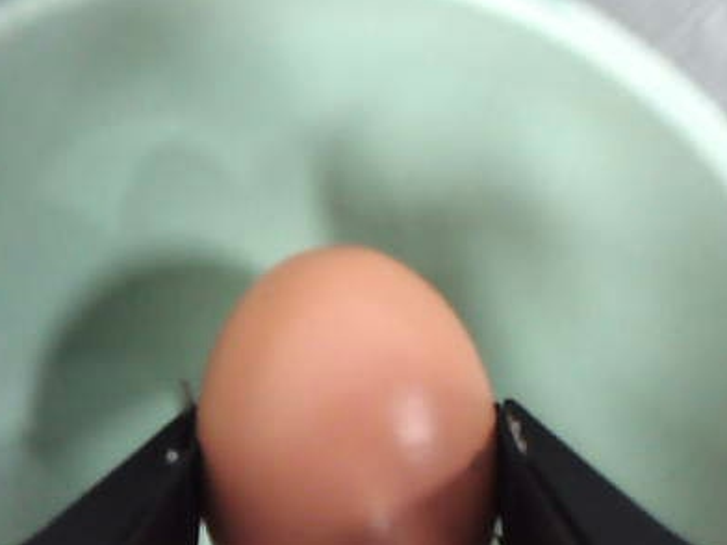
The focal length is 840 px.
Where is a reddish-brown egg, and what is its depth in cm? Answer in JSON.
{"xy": [347, 405], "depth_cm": 10.6}
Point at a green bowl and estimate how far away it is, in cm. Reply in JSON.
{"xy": [6, 240], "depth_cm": 12.5}
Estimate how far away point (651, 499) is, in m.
0.133
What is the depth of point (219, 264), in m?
0.148
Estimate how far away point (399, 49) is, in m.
0.109
